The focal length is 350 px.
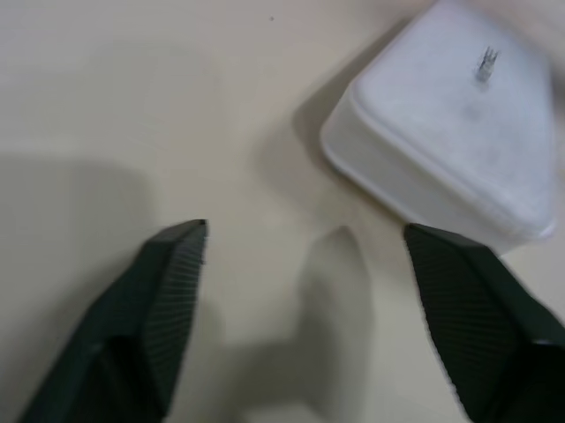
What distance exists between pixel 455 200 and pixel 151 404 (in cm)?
9.8

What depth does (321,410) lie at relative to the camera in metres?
0.092

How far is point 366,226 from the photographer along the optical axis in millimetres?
127

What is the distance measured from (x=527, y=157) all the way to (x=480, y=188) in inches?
1.22

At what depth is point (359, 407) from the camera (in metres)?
0.095

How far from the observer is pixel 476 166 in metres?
0.107

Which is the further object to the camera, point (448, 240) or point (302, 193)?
point (302, 193)

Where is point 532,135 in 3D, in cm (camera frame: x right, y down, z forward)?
(9.3, -2.9, 12.7)

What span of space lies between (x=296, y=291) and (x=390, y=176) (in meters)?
0.048

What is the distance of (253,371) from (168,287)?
38mm

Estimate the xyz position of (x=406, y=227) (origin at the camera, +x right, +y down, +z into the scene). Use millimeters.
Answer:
(35, 4, 98)

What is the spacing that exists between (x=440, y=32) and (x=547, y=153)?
0.211 feet

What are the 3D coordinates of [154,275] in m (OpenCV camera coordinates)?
(-0.025, 0.012, 0.067)

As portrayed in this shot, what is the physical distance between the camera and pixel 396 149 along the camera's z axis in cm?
10.6

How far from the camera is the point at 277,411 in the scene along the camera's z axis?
0.290ft

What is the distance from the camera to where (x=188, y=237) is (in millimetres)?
81

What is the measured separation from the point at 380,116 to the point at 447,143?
23 mm

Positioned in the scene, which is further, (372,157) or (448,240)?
(372,157)

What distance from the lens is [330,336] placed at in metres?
0.103

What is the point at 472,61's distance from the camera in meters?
0.139
